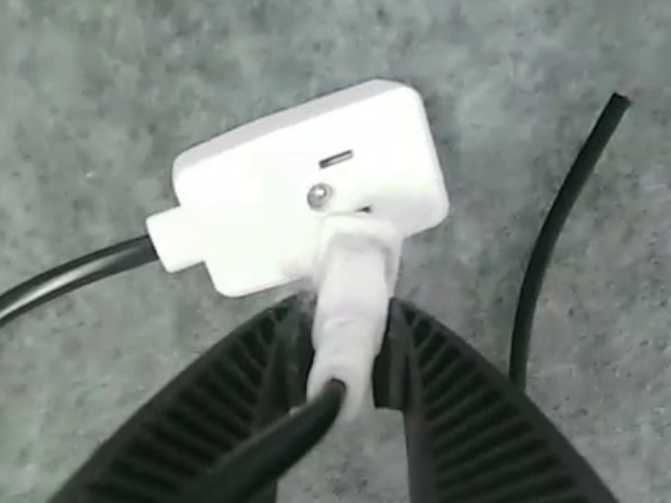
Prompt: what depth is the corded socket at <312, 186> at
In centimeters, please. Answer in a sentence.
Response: The camera sees the corded socket at <312, 186> at a depth of 13.7 centimeters.

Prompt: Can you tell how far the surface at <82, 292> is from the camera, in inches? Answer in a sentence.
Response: The camera is separated from the surface at <82, 292> by 5.9 inches.

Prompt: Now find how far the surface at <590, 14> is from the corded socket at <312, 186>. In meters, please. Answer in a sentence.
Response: The vector from the corded socket at <312, 186> to the surface at <590, 14> has a length of 0.079 meters.

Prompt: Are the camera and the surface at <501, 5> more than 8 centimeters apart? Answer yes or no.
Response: yes

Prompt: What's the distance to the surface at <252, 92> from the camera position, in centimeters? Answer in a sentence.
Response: The estimated depth of the surface at <252, 92> from the camera is 14.5 centimeters.

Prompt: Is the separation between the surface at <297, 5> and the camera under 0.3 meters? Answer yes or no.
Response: yes

